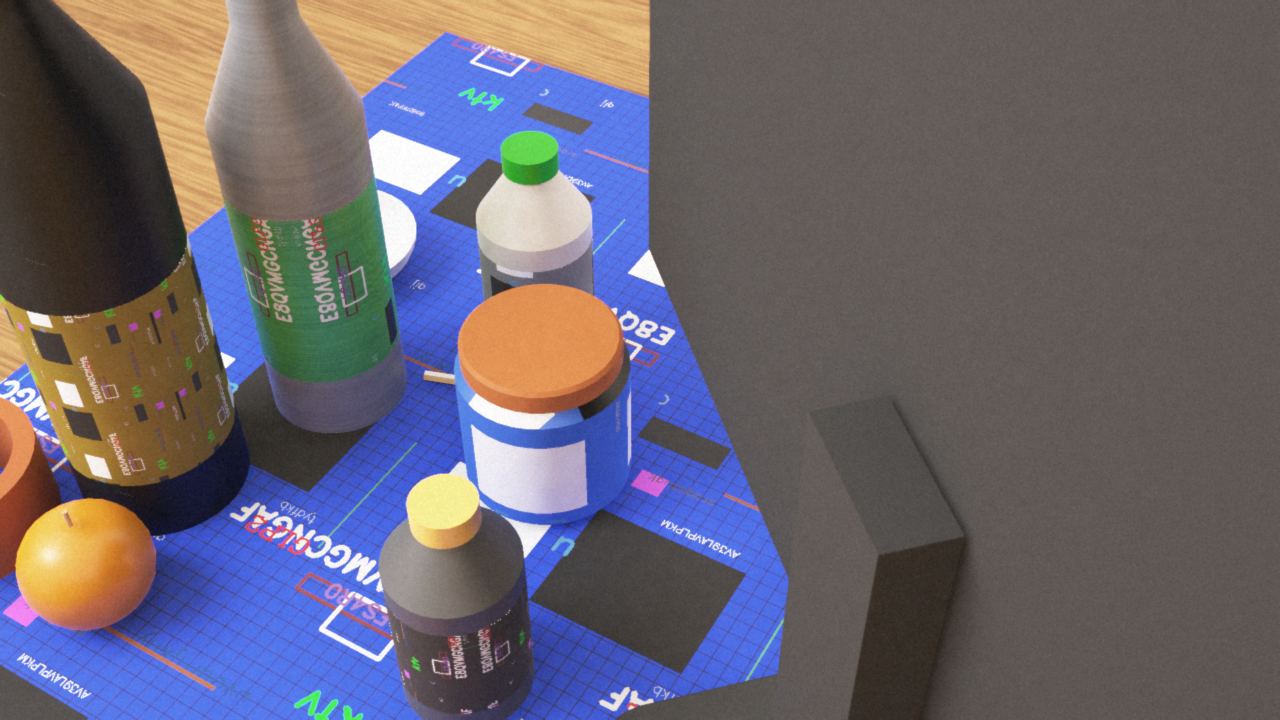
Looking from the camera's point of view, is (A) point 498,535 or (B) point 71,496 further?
(B) point 71,496

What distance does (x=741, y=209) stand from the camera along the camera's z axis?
1.794ft

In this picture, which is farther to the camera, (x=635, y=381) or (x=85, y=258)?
(x=635, y=381)

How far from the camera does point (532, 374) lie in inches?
27.08

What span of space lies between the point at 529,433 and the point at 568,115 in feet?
1.26

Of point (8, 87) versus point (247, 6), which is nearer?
point (8, 87)

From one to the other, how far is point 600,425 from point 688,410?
0.11 metres

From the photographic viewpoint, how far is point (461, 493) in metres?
0.60

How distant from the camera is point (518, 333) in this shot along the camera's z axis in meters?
0.71

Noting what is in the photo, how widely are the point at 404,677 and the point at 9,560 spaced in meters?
0.23

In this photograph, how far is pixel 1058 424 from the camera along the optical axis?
12.75 inches

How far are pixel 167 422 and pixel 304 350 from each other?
0.09 meters

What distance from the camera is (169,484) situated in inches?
28.35

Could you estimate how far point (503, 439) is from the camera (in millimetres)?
700

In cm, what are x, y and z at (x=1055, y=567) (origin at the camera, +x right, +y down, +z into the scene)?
(9.9, 4.9, 33.9)

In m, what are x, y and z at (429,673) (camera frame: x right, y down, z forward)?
(-0.093, 0.138, 0.630)

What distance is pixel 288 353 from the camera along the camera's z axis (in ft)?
2.48
